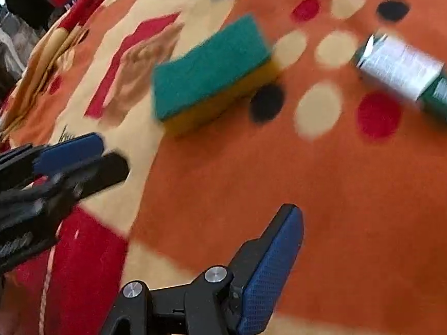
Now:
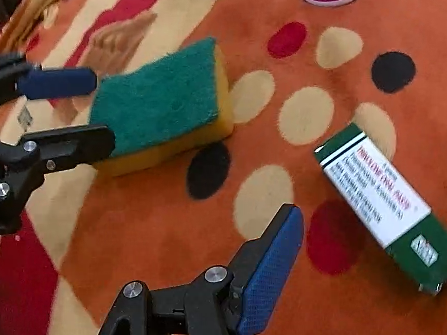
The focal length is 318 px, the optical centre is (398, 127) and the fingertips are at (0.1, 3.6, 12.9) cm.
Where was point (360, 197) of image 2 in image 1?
[390, 75]
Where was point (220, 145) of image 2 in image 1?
[272, 85]
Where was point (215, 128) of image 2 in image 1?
[270, 67]
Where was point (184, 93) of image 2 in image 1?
[236, 51]
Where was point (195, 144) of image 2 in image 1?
[253, 87]
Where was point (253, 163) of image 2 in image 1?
[303, 88]
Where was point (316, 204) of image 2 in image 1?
[359, 98]
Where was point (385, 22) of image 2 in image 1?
out of view
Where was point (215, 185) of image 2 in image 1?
[275, 111]
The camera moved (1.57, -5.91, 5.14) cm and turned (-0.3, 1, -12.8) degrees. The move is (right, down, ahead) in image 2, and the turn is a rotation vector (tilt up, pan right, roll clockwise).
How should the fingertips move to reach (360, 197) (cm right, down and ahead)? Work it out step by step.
Match in image 1: (390, 75)
Lens distortion: small
Without the rotation = (390, 75) rotated by (0.3, -1, 12.8) degrees = (396, 72)
Disparity in y = 72 − 197 = -125 px
Pixels from centre = 72 − 127 = -55 px
Depth = (focal length × move down − pixels from centre × move ahead) ÷ disparity = (318 × (-5.91) − (-55) × 5.14) ÷ (-125) = (-1879.38 − (-282.7)) ÷ (-125) = -1596.68 ÷ (-125) = 12.8 cm
Right of the camera = (x − centre x) × depth ÷ focal length = (360 − 398) × 12.8 ÷ 318 = -1.5 cm
Down from the camera = (y − centre y) × depth ÷ focal length = (197 − 127) × 12.8 ÷ 318 = 2.8 cm
Offset = (right, down, depth) − fingertips = (-1.5, 2.8, 12.8) − (0.1, 3.6, 12.9) = (-1.6, -0.8, -0.1) cm
Between the fingers? yes
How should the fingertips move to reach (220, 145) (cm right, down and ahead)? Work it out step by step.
Match in image 1: (272, 85)
Lens distortion: too large to triangulate
Depth ≈ 15.4 cm
Right of the camera ≈ -9.7 cm
Down from the camera ≈ 1.0 cm
Offset = (right, down, depth) − fingertips = (-9.7, 1.0, 15.4) − (0.1, 3.6, 12.9) = (-9.8, -2.6, 2.5) cm
Between the fingers? no
